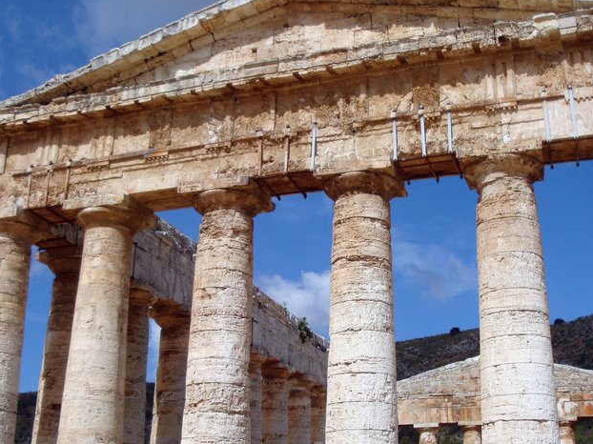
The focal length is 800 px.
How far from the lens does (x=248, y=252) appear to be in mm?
16767

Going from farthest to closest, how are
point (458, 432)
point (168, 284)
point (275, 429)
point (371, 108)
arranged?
point (458, 432), point (275, 429), point (168, 284), point (371, 108)

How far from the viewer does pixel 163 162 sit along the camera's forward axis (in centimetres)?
1778

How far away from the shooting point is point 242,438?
1521 centimetres

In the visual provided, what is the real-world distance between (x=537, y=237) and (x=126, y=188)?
8845 mm

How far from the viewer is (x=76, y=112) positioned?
18612 mm

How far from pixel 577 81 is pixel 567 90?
0.91 feet

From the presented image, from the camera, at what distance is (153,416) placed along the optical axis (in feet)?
70.5

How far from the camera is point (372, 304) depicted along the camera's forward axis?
581 inches

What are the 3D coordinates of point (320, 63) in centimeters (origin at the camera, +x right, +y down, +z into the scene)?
(51, -324, 1653)

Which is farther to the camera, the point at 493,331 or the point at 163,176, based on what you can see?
the point at 163,176

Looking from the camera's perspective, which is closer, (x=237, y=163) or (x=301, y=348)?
(x=237, y=163)

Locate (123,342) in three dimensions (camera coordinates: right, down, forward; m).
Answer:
(-3.67, 2.57, 17.02)

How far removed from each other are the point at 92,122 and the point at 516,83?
376 inches

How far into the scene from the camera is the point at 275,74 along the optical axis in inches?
664

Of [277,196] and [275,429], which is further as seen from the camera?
[275,429]

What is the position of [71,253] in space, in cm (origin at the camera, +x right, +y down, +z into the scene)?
(-572, 83, 2066)

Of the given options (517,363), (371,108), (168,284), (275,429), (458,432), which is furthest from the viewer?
(458,432)

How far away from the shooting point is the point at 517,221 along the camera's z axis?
14.5 meters

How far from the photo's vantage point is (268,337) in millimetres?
25837

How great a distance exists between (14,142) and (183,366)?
7.21 meters

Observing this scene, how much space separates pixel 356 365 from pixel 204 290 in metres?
3.69

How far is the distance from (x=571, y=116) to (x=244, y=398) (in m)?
8.27
